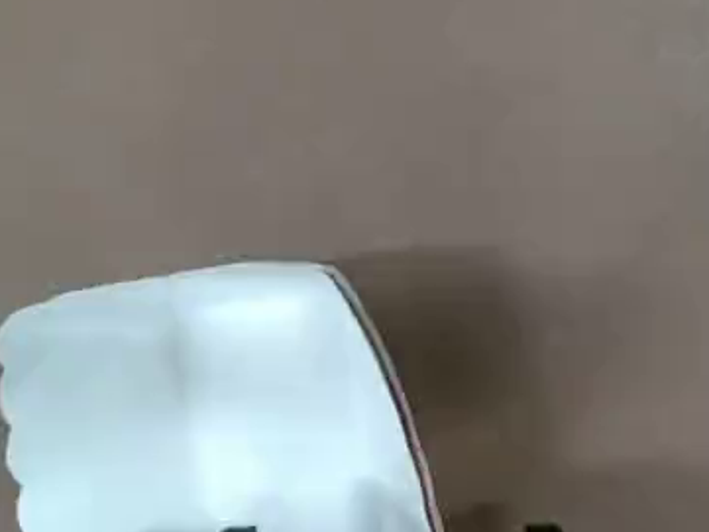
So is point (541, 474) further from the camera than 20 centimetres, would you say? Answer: no
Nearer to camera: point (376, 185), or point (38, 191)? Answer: point (376, 185)
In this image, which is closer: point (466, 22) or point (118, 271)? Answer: point (466, 22)
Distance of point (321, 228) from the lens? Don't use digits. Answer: nineteen centimetres
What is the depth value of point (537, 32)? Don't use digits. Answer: seventeen centimetres
